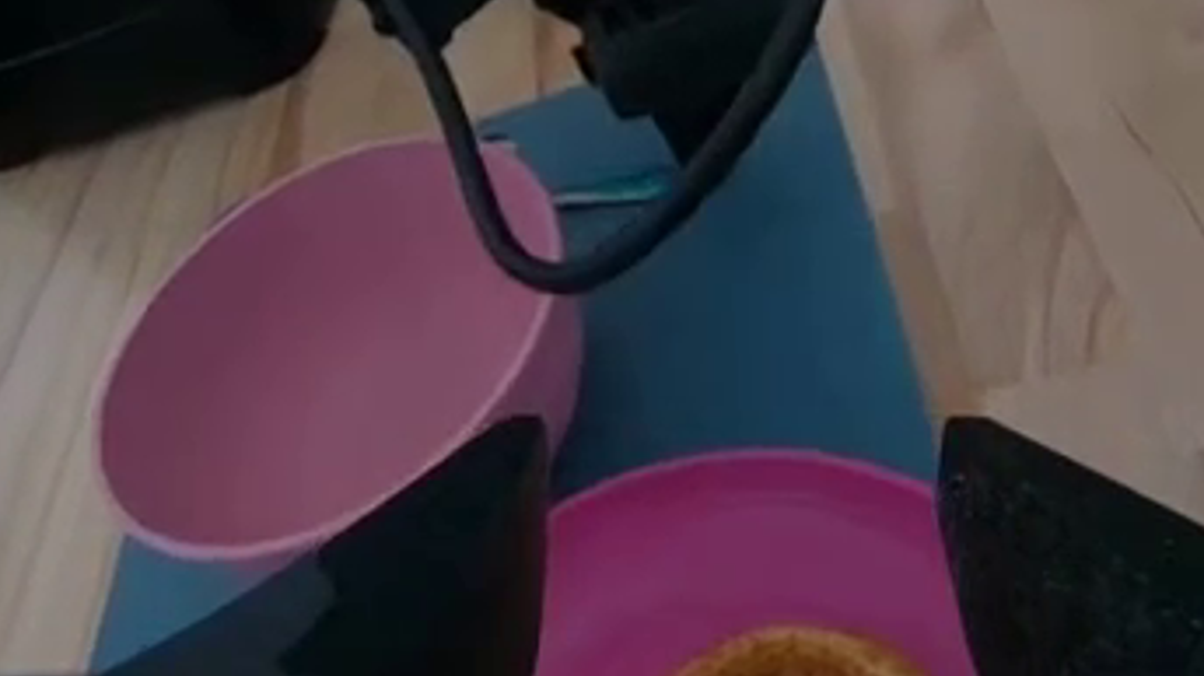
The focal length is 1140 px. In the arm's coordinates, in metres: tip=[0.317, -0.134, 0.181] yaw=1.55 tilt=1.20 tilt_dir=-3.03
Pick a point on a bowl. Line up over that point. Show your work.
Bowl: pixel (337, 341)
Going straight down, the gripper lands: below the image
Gap right in the image: about -0.176 m
Gap up in the image: about 0.207 m
Image right, in the arm's axes = (cos(yaw), sin(yaw)) = (cos(1.55), sin(1.55)) = (0.021, 1.000)
Image up, in the arm's axes = (-sin(yaw), cos(yaw)) = (-1.000, 0.021)
Move = gap right * image right + gap up * image up = -0.176 * (0.021, 1.000) + 0.207 * (-1.000, 0.021) = (-0.211, -0.172) m
Goal = tip + move = (0.317, -0.134) + (-0.211, -0.172) = (0.106, -0.306) m
Length of the move = sqrt((-0.211)^2 + (-0.172)^2) = 0.272 m
Already lined up (within 0.02 m)? 0.272 >= 0.02, so no
